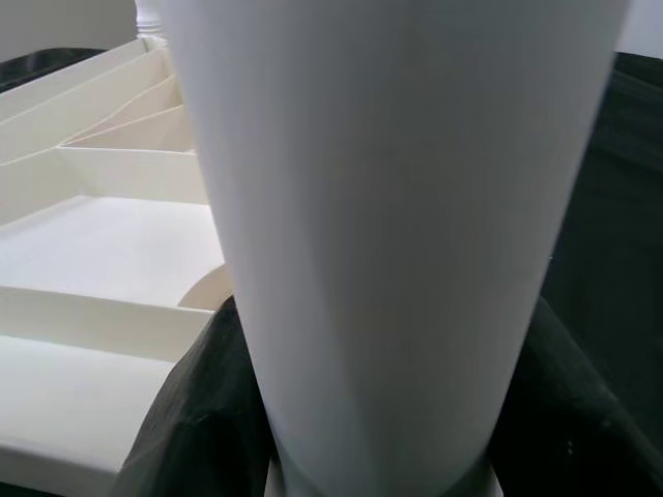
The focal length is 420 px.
### the depth at the surface at (610,243) in cm? Round it.
21cm

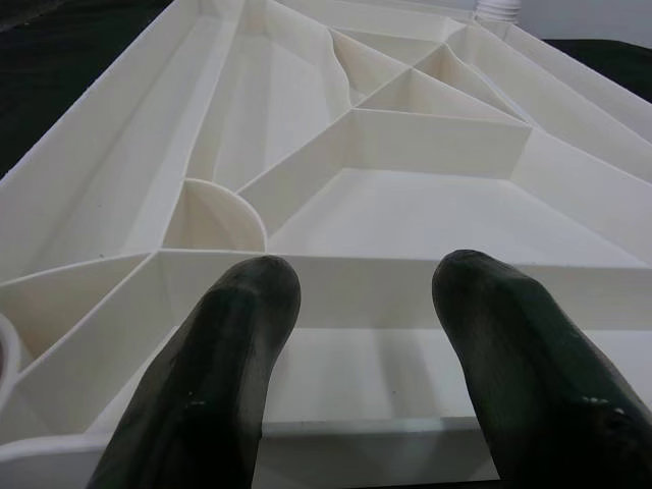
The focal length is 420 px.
### the depth at the surface at (130,142) in cm? Round it.
21cm

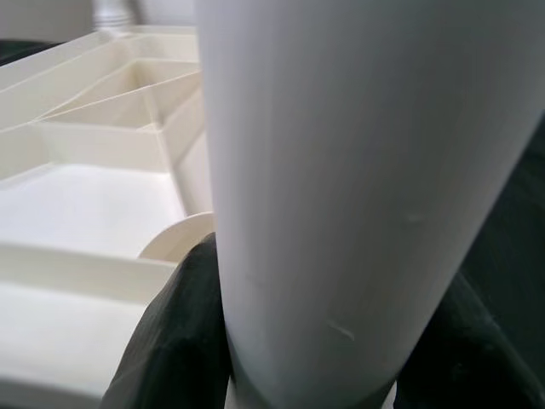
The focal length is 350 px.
### the depth at the surface at (385,120) in cm? Round it.
4cm

